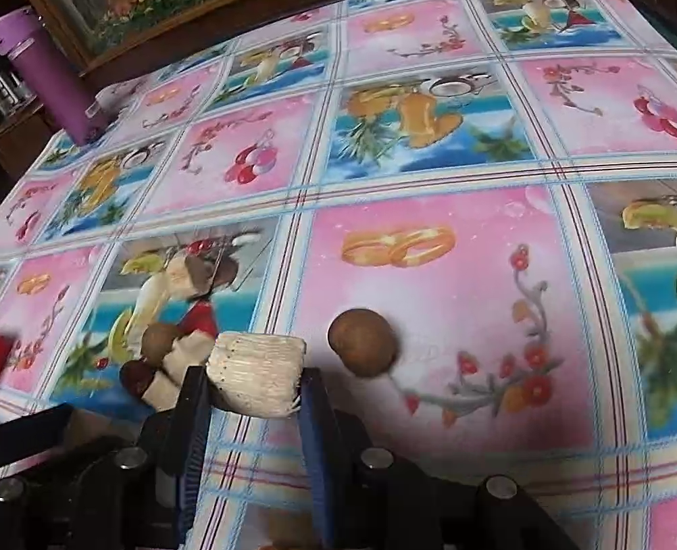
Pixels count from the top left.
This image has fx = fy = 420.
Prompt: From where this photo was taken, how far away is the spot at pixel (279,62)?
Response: 38.6 centimeters

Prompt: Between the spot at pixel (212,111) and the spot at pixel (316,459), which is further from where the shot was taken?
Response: the spot at pixel (212,111)

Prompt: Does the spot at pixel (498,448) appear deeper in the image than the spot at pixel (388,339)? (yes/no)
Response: no

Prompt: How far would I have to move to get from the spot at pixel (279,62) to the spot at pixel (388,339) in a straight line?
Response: 34.4 centimeters

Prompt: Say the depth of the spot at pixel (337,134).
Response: 26.4 centimeters

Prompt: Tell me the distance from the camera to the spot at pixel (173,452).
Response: 7.3 centimeters

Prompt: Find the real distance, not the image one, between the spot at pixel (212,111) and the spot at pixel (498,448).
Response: 35.8 centimeters

